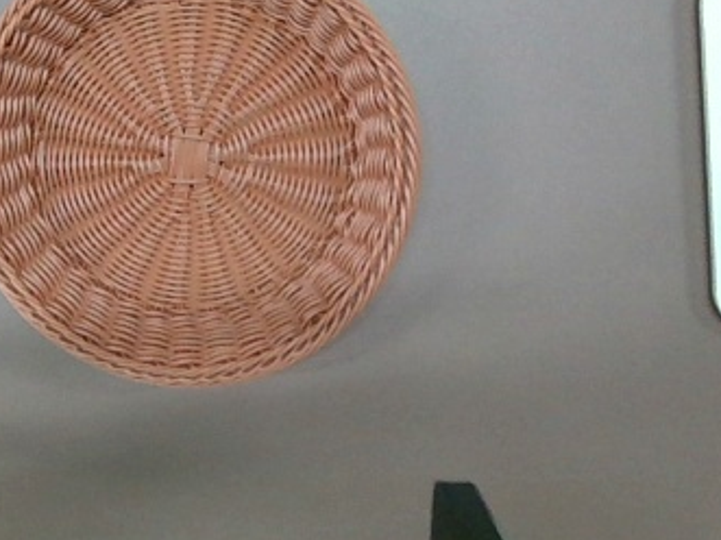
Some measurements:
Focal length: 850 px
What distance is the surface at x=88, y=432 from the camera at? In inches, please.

23.7 in

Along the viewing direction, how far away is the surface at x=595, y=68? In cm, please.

59.8 cm

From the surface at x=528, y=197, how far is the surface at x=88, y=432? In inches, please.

14.1 in

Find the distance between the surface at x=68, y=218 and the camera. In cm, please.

56.4 cm

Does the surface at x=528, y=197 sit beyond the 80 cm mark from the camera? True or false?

false

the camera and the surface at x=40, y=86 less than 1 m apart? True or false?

true

